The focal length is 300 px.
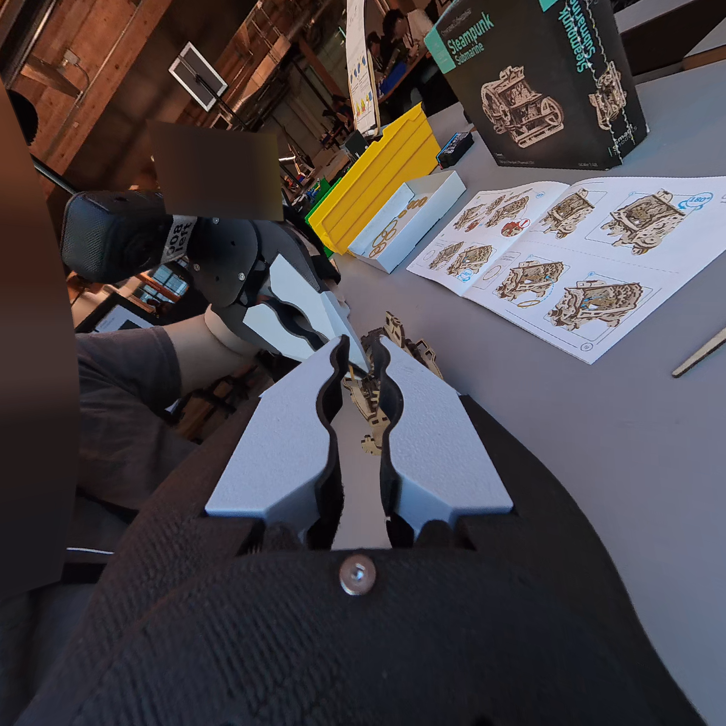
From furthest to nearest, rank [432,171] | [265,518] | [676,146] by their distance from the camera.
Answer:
[432,171], [676,146], [265,518]

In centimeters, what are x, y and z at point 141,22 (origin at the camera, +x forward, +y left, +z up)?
(346.5, 251.9, 387.3)

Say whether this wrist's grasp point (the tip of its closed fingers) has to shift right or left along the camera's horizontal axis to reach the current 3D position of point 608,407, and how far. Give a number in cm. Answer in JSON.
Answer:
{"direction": "right", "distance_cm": 13.4}

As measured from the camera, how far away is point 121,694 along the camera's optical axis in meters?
0.04

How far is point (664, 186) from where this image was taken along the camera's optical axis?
0.705 feet

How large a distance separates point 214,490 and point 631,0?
2855mm

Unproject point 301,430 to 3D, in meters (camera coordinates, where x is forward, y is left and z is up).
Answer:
(0.083, 0.017, -0.018)

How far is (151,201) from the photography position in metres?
0.17

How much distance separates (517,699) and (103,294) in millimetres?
4813

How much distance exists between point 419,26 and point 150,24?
307.4cm

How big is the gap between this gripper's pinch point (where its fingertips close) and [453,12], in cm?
33.2

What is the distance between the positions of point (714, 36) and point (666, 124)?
0.369ft

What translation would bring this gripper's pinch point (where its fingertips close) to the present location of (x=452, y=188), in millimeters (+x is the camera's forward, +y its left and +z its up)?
(292, -132, 241)

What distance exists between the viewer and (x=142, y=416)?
0.35 m

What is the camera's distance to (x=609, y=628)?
0.156 ft

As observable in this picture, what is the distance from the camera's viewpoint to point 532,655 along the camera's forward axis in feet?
0.14

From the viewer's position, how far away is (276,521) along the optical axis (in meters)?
0.06

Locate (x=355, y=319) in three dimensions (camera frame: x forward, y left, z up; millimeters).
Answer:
(470, 11, 67)

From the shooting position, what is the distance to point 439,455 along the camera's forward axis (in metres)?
0.08

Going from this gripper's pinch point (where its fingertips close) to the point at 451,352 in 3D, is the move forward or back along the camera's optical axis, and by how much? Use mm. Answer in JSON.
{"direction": "forward", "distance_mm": 124}

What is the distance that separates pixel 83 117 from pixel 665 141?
5740 mm

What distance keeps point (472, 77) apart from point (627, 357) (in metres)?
0.33

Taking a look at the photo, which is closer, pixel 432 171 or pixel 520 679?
pixel 520 679

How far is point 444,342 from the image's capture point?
0.29 metres

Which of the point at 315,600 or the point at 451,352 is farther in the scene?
the point at 451,352

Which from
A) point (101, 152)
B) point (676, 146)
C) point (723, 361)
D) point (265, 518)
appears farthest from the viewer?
point (101, 152)

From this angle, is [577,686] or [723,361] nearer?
[577,686]
